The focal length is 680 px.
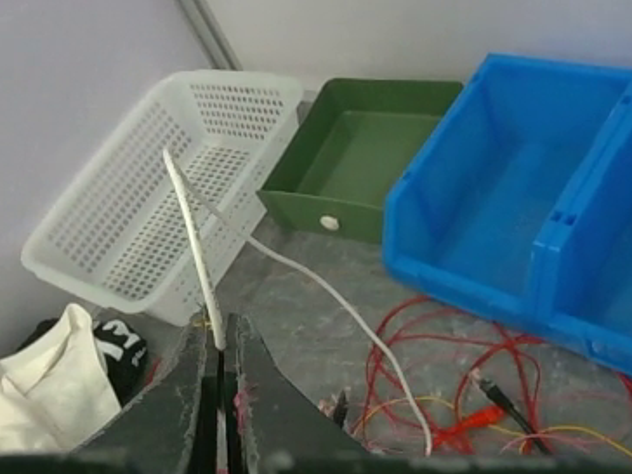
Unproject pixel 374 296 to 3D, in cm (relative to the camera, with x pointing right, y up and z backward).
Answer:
(5.8, -6.1, -71.8)

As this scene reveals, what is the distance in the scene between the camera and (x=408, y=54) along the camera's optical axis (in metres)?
0.83

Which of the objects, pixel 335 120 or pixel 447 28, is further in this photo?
pixel 335 120

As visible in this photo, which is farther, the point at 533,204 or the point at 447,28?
the point at 447,28

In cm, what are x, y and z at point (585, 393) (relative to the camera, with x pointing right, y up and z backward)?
(22.1, -12.9, -58.9)

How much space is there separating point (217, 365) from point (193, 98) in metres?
0.87

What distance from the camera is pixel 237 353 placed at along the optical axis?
11.6 cm

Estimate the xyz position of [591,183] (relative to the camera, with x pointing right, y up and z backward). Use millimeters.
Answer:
(221, 44, -578)

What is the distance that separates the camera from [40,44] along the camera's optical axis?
0.79 meters

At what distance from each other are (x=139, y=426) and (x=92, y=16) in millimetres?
851

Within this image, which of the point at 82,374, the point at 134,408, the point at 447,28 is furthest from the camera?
the point at 447,28

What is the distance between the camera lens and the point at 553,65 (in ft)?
2.21

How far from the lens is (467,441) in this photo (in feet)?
1.94

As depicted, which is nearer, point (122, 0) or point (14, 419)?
point (14, 419)

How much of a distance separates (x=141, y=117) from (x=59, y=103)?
4.87 inches

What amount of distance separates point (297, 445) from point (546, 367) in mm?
577

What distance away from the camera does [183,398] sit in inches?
3.69

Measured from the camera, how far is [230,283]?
0.80 m

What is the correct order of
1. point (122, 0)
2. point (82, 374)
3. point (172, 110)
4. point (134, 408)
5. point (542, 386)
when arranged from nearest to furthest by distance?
point (134, 408), point (542, 386), point (82, 374), point (122, 0), point (172, 110)

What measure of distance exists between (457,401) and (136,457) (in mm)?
577

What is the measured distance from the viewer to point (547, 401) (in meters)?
0.59

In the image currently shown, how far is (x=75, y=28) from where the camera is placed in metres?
0.82

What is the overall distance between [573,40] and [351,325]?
0.36 m
